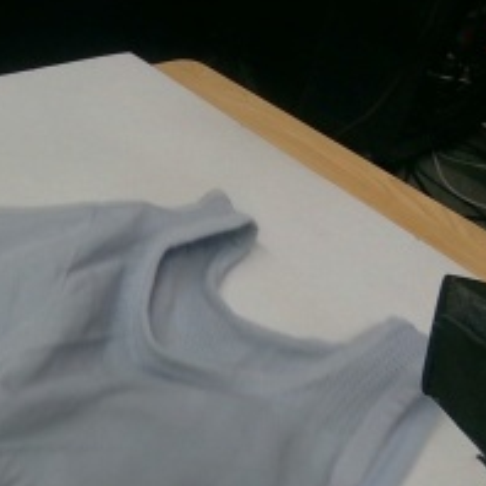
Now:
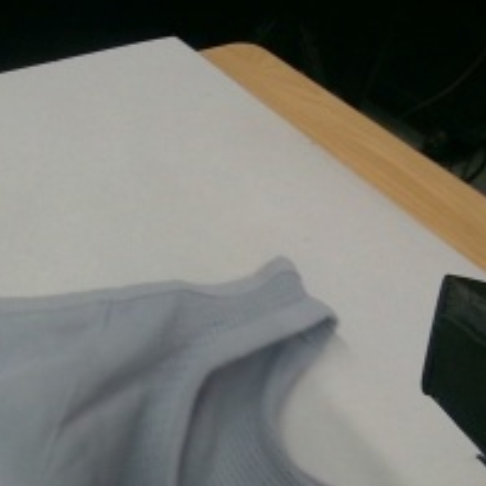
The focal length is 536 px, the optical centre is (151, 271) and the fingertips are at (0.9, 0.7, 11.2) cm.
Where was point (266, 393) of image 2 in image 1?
[209, 272]
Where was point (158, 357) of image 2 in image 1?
[130, 241]
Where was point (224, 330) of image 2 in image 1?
[177, 227]
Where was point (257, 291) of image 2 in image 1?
[200, 209]
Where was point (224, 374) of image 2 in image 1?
[178, 254]
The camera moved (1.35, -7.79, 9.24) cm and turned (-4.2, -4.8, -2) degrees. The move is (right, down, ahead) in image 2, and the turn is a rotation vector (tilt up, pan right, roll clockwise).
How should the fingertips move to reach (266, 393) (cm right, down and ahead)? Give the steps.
In image 1: (209, 272)
Lens distortion: small
Without the rotation = (209, 272) rotated by (4.2, 4.8, 2) degrees = (256, 235)
Parallax in y = 235 - 393 = -158 px
Pixels from centre = 235 - 271 = -36 px
Depth = (focal length * move down - pixels from centre * move ahead) / parallax = (536 * (-7.79) - (-36) * 9.24) / (-158) = (-4175.44 - (-332.64)) / (-158) = -3842.8 / (-158) = 24.3 cm
Right of the camera = (x - centre x) * depth / focal length = (266 - 151) * 24.3 / 536 = 5.2 cm
Down from the camera = (y - centre y) * depth / focal length = (393 - 271) * 24.3 / 536 = 5.5 cm
From the fingertips = (right, down, depth) - fingertips = (5.2, 5.5, 24.3) - (0.9, 0.7, 11.2) = (4.3, 4.8, 13.1) cm
Between the fingers? no
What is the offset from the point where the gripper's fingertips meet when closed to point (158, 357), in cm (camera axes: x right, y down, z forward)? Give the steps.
In image 1: (130, 241)
Lens distortion: small
Without the rotation = (130, 241) rotated by (4.2, 4.8, 2) degrees = (177, 201)
Parallax in y = 201 - 357 = -156 px
Pixels from centre = 201 - 271 = -70 px
Depth = (focal length * move down - pixels from centre * move ahead) / parallax = (536 * (-7.79) - (-70) * 9.24) / (-156) = (-4175.44 - (-646.8)) / (-156) = -3528.64 / (-156) = 22.6 cm
Right of the camera = (x - centre x) * depth / focal length = (158 - 151) * 22.6 / 536 = 0.3 cm
Down from the camera = (y - centre y) * depth / focal length = (357 - 271) * 22.6 / 536 = 3.6 cm
From the fingertips = (right, down, depth) - fingertips = (0.3, 3.6, 22.6) - (0.9, 0.7, 11.2) = (-0.6, 2.9, 11.4) cm
Between the fingers? no
